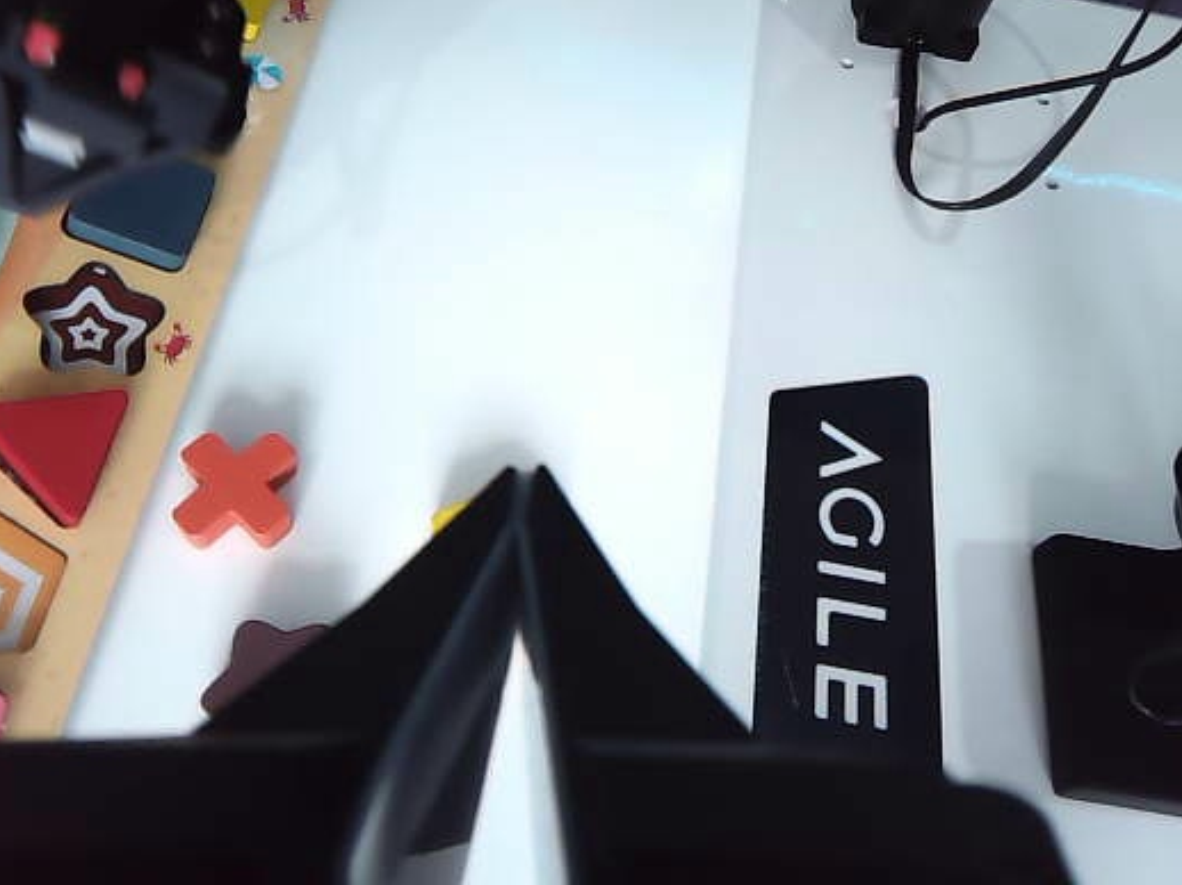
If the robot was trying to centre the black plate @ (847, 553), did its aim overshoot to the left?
yes
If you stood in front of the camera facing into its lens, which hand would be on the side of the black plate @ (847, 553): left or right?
left
